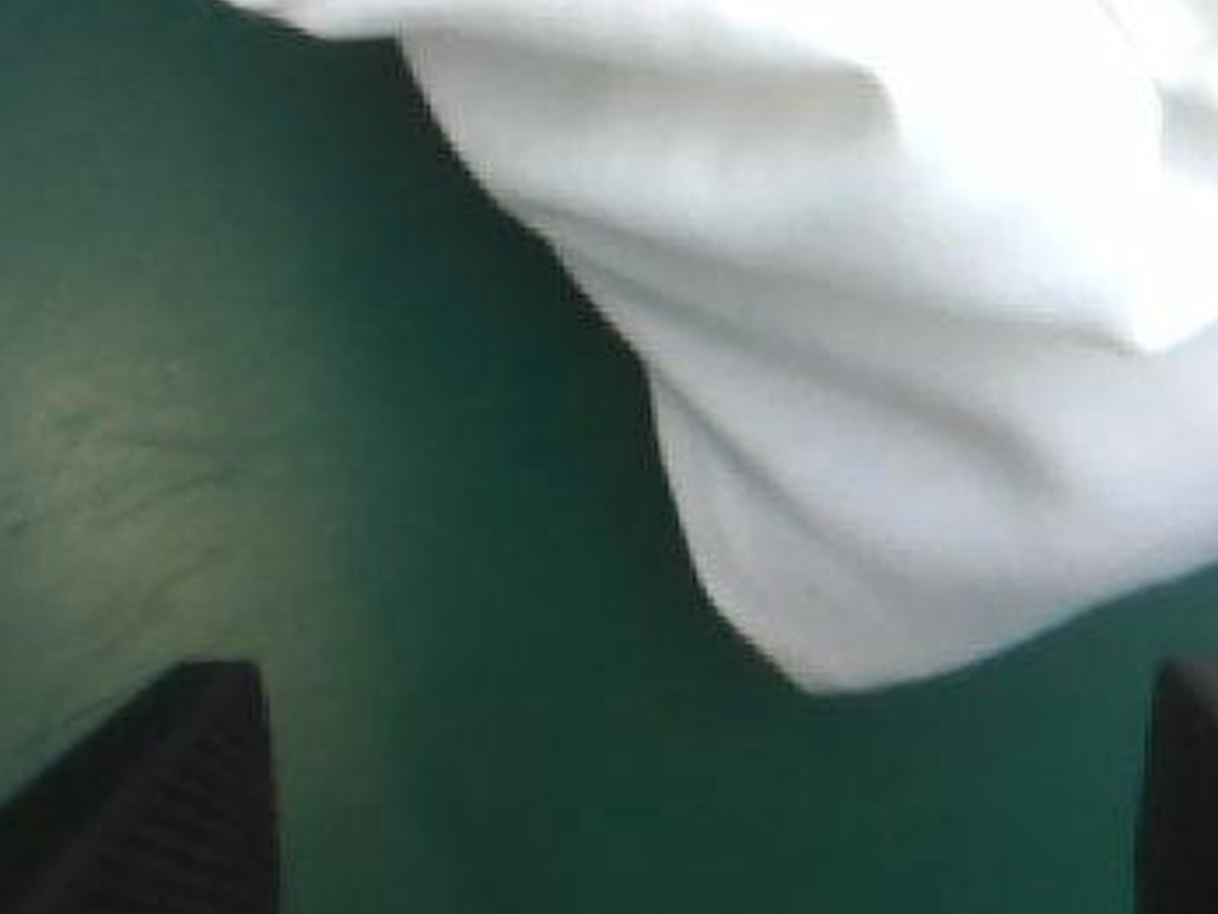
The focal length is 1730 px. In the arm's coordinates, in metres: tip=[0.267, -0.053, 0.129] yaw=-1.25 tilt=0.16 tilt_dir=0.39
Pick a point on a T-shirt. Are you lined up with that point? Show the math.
T-shirt: at (999, 274)
Spot straight below the gripper: (724, 634)
Error right in the image ≈ 0.019 m
Error up in the image ≈ 0.034 m
Image right, in the arm's axes = (cos(yaw), sin(yaw)) = (cos(-1.25), sin(-1.25)) = (0.315, -0.949)
Image up, in the arm's axes = (-sin(yaw), cos(yaw)) = (0.949, 0.315)
Move = error right × image right + error up × image up = 0.019 × (0.315, -0.949) + 0.034 × (0.949, 0.315) = (0.038, -0.007) m
New position = tip + move = (0.267, -0.053) + (0.038, -0.007) = (0.305, -0.060) m
Length of the move = √(0.038² + (-0.007)²) = 0.039 m
Lined up (within 0.02 m)? 0.039 ≥ 0.02, so no
